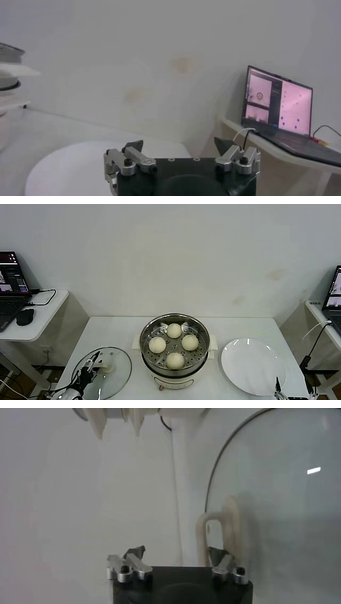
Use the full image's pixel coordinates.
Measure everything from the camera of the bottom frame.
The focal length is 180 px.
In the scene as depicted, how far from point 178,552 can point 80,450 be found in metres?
0.460

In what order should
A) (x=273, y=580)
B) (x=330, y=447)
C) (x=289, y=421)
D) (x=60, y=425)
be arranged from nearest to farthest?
(x=330, y=447) → (x=289, y=421) → (x=273, y=580) → (x=60, y=425)

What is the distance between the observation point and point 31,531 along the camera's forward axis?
0.522 m

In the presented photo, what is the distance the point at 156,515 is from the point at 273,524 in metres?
0.427

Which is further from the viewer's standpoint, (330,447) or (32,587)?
(32,587)

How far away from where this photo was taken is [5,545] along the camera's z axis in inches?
19.99

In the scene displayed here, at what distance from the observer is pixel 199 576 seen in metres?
0.157

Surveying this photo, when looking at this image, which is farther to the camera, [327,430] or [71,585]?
[71,585]

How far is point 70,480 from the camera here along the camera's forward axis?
55.4cm

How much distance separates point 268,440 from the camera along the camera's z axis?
7.03 inches

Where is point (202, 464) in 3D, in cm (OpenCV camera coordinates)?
(6.4, -8.4, 35.3)

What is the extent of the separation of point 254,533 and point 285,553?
0.150 ft

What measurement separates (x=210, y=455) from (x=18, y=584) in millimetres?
627

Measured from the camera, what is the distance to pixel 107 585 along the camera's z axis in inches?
21.01

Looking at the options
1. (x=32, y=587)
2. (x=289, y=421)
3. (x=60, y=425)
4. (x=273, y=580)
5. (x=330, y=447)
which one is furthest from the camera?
(x=60, y=425)

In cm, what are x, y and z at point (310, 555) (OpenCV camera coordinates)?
(11.5, 4.1, 14.2)

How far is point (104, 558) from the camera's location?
0.542m

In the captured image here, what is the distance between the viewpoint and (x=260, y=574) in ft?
0.663

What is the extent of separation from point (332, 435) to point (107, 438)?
1.939 feet

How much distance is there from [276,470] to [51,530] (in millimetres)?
596

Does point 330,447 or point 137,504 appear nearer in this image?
point 330,447

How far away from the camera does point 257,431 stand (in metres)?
0.192

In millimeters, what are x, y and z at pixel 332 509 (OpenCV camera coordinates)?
(116, 3, 124)
